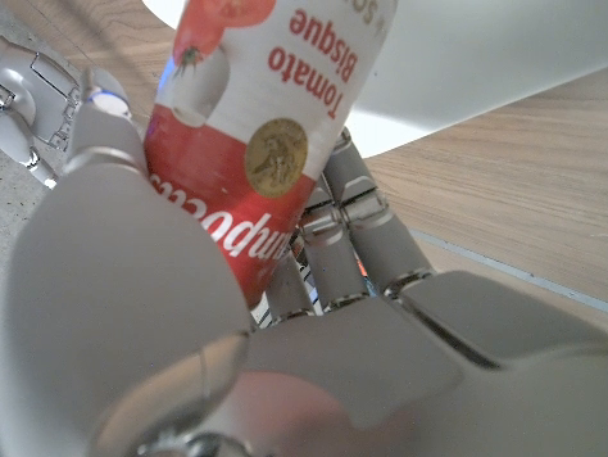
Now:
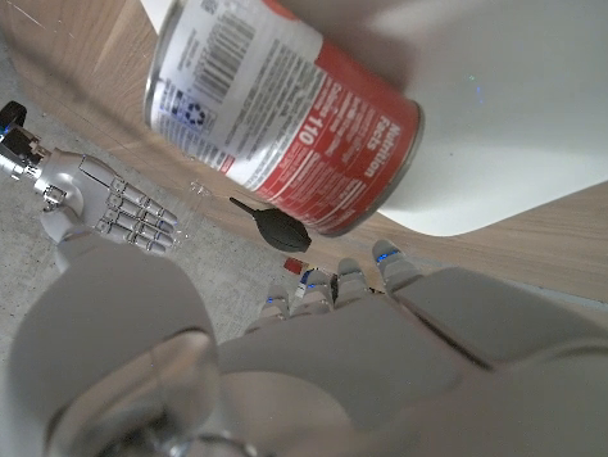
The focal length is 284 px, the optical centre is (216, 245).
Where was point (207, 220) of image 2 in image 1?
hidden
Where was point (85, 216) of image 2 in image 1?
[37, 126]
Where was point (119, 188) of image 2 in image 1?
[79, 100]
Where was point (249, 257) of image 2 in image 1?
hidden
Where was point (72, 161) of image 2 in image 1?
[22, 56]
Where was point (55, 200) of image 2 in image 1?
[1, 102]
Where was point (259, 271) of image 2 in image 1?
hidden
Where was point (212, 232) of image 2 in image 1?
hidden
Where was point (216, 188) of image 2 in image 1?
hidden
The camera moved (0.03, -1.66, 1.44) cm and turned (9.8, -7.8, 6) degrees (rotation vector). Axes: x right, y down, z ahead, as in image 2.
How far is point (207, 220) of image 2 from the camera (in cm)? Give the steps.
In image 1: hidden, so can't triangulate
Estimated depth: about 105.3 cm
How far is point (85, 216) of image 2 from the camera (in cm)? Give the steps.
In image 1: (37, 126)
Lens distortion: small, but non-square pixels can throw off triangulation
Estimated depth: about 41.1 cm
